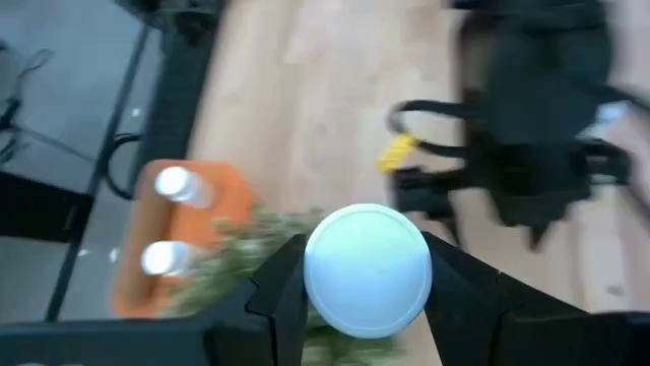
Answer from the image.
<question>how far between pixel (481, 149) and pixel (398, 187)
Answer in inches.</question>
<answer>2.7in</answer>
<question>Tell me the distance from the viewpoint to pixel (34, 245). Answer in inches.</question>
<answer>60.0in</answer>
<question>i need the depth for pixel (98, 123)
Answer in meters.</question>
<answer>1.668m</answer>
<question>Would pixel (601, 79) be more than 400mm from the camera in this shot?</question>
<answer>no</answer>
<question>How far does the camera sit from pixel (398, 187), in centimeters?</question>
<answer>27.5cm</answer>
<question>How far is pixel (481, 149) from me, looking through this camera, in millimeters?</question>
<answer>241mm</answer>
